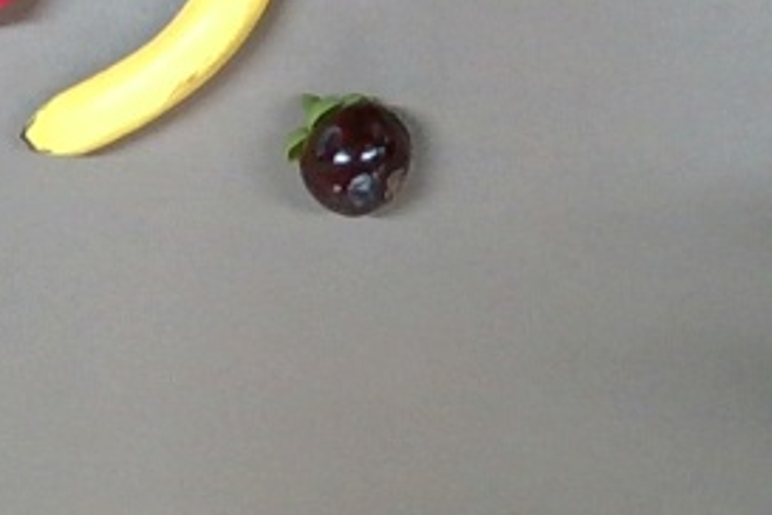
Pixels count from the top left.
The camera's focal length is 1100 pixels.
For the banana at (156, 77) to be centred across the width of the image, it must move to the right.
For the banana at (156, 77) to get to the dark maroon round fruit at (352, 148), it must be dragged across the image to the right.
